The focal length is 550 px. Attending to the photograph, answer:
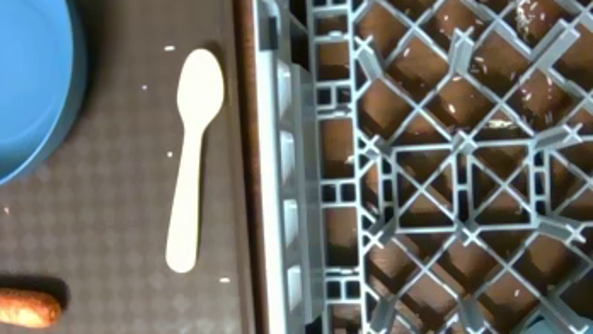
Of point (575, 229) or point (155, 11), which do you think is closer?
point (575, 229)

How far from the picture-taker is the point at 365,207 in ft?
1.24

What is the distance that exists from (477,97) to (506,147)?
0.128ft

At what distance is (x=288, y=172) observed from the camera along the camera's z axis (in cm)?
32.5

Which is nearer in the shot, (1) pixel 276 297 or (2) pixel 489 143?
(1) pixel 276 297

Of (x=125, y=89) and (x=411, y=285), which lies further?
(x=125, y=89)

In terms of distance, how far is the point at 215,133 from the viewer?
411 mm

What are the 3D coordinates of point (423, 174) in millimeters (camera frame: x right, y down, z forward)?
(87, 5, 371)

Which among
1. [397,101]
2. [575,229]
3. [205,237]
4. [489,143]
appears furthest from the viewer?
[205,237]

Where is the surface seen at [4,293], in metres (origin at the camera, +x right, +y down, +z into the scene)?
(-0.223, 0.098, 0.434)

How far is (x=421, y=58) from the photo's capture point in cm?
37.9

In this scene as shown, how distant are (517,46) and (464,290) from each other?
16.6cm

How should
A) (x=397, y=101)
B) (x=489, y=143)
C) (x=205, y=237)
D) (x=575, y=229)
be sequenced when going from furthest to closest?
1. (x=205, y=237)
2. (x=397, y=101)
3. (x=489, y=143)
4. (x=575, y=229)

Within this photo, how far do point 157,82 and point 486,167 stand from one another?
24.6cm

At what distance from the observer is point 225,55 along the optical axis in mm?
411

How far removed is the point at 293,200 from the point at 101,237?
0.18m

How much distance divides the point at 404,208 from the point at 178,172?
0.556 feet

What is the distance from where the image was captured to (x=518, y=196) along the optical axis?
35.0 cm

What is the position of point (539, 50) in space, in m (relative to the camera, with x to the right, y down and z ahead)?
(0.151, -0.072, 0.338)

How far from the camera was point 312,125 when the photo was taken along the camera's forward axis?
380 millimetres

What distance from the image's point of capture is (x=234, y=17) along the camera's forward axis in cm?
41.5

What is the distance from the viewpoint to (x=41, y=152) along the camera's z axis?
40.4cm

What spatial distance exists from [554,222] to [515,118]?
0.248ft
